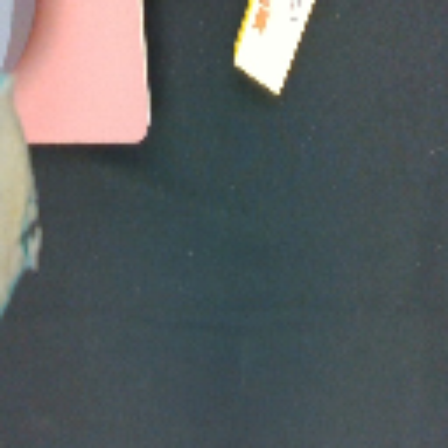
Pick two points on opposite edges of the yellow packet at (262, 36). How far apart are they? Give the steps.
Physical size ≈ 3.4 cm
Opposite edges: (242, 29), (295, 48)
Size in the image = √((295 − 242)² + (48 − 29)²) = 56 px
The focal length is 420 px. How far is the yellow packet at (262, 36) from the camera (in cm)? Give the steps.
Distance = focal length × physical size ÷ size in the image = 420 × 3.4 ÷ 56 = 25.5 cm
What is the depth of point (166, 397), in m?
0.363
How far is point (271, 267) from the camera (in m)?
0.329
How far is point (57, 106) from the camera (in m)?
0.267
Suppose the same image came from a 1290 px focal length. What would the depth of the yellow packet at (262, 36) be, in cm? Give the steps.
Distance = focal length × physical size ÷ size in the image = 1290 × 3.4 ÷ 56 = 78.3 cm
